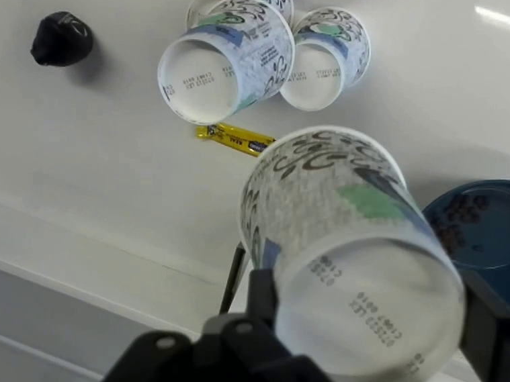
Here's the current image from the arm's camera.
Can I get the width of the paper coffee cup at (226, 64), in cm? 7.0 cm.
